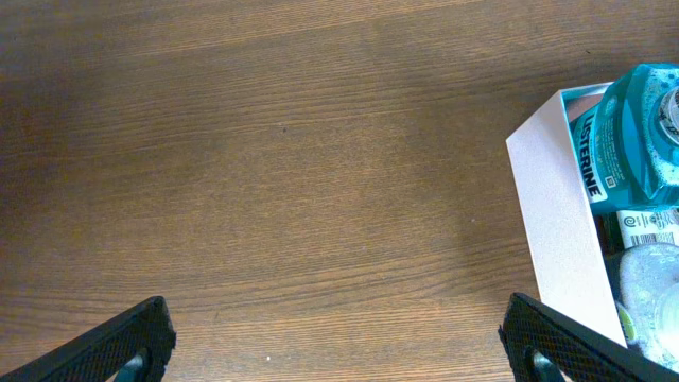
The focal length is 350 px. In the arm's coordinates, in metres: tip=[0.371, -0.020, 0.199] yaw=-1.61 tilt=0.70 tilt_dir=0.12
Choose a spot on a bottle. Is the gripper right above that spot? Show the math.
Bottle: pixel (626, 132)
Going straight down, the gripper lands at: (369, 286)
Gap right in the image ≈ 0.142 m
Gap up in the image ≈ 0.085 m
Image right, in the arm's axes = (cos(yaw), sin(yaw)) = (cos(-1.61), sin(-1.61)) = (-0.039, -0.999)
Image up, in the arm's axes = (-sin(yaw), cos(yaw)) = (0.999, -0.039)
Move = gap right × image right + gap up × image up = 0.142 × (-0.039, -0.999) + 0.085 × (0.999, -0.039) = (0.079, -0.145) m
Target = tip + move = (0.371, -0.020) + (0.079, -0.145) = (0.450, -0.165) m
Distance to move = √(0.079² + (-0.145)²) = 0.165 m
Lined up (within 0.02 m)? 0.165 ≥ 0.02, so no
